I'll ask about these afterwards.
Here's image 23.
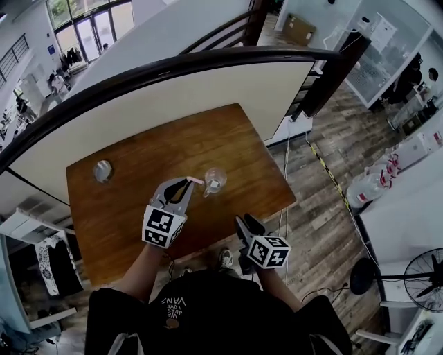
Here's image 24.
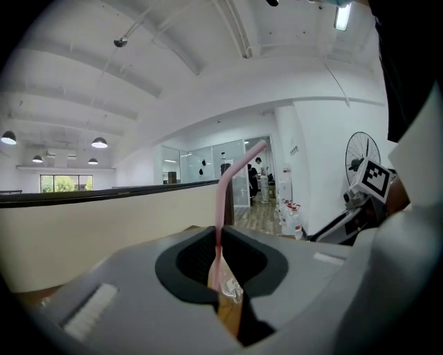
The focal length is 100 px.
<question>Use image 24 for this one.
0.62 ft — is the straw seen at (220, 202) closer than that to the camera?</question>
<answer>yep</answer>
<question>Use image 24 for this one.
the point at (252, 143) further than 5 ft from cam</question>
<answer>yep</answer>
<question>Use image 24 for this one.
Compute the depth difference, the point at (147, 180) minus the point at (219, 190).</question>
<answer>about 9 ft</answer>
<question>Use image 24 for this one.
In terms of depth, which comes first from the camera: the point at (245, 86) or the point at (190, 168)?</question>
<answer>the point at (245, 86)</answer>
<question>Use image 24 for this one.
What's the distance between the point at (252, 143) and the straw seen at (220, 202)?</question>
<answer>about 13 ft</answer>
